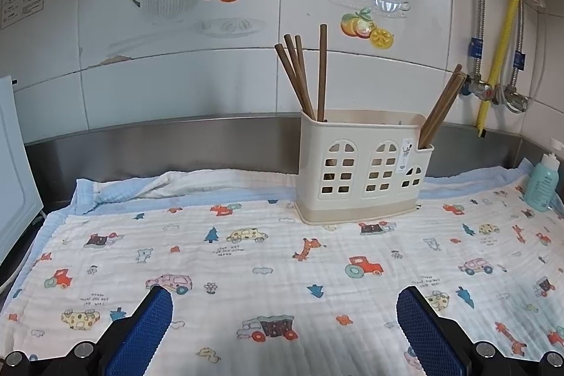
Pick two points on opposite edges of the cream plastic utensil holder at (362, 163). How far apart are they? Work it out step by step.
Real size: about 15.5 cm
Opposite edges: (364, 110), (364, 220)
Apparent size = 220 - 110 = 110 px
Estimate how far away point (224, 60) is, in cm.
39.1
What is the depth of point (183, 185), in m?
0.425
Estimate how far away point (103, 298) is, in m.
0.252
